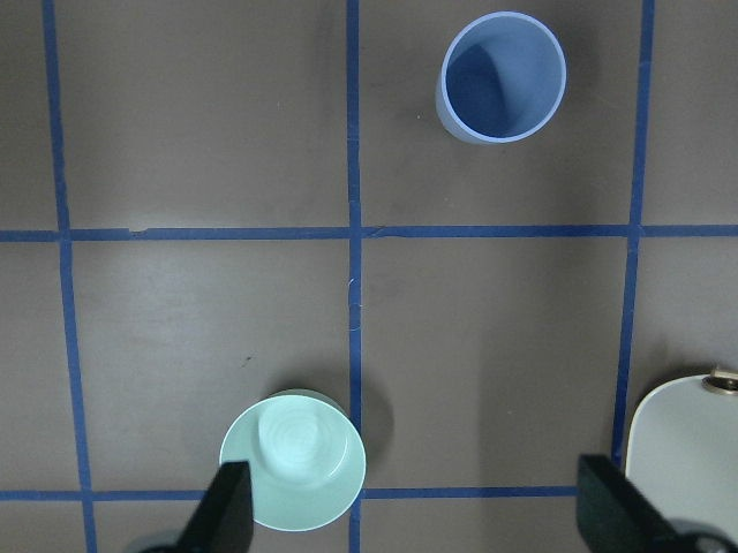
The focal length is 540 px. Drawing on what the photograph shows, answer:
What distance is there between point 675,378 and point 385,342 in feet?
0.848

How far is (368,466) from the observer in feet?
1.589

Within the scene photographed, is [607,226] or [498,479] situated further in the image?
[498,479]

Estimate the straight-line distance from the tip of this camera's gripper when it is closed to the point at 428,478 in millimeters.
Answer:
352

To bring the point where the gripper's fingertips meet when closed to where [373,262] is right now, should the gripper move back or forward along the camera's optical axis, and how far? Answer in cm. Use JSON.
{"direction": "forward", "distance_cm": 29.4}

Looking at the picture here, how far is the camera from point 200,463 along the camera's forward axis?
483 millimetres

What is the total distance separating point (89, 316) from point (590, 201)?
0.438 m

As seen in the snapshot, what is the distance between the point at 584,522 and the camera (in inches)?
5.55

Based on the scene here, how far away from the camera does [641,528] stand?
0.111 m

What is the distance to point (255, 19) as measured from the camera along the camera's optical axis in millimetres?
422

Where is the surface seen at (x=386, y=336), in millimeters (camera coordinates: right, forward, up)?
(14, 465, -51)

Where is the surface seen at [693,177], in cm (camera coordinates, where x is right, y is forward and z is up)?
(27.0, 44.6, 8.4)

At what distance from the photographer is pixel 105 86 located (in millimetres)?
430

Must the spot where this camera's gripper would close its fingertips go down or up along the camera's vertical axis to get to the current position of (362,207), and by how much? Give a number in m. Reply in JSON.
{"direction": "up", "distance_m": 0.117}

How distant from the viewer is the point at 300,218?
448mm

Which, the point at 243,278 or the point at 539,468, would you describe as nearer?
the point at 243,278

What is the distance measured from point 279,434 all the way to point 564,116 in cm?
36.4

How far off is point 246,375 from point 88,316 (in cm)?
14.4

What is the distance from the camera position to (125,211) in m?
0.446

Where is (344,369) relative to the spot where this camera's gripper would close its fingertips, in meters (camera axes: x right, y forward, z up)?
(-0.035, 0.309, -0.022)

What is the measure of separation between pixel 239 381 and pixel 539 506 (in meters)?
0.296

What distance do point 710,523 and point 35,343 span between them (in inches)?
24.65

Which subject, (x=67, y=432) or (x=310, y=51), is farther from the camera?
(x=67, y=432)

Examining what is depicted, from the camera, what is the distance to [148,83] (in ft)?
1.411

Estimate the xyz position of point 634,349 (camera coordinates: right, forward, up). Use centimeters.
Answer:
(23.1, 46.8, -6.3)
